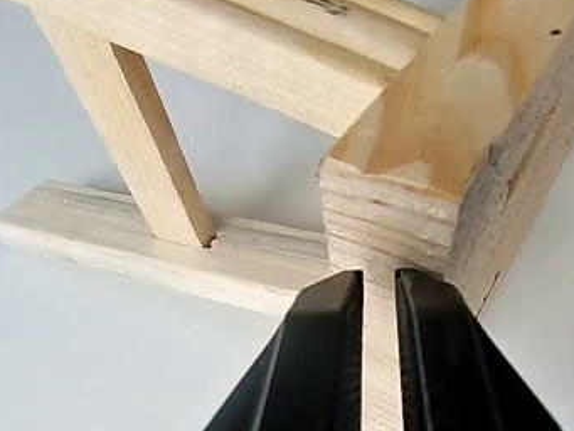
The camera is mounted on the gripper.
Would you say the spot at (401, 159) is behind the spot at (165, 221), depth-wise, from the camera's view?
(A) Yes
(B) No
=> (B) No
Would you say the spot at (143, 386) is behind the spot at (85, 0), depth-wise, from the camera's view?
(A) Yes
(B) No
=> (A) Yes
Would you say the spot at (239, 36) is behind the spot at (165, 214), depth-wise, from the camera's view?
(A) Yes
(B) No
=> (B) No
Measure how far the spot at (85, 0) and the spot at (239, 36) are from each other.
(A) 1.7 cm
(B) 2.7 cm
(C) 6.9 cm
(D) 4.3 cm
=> (D) 4.3 cm
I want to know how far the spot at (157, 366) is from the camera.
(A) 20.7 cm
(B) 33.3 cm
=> (A) 20.7 cm
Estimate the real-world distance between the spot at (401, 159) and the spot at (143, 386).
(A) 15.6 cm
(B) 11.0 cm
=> (A) 15.6 cm
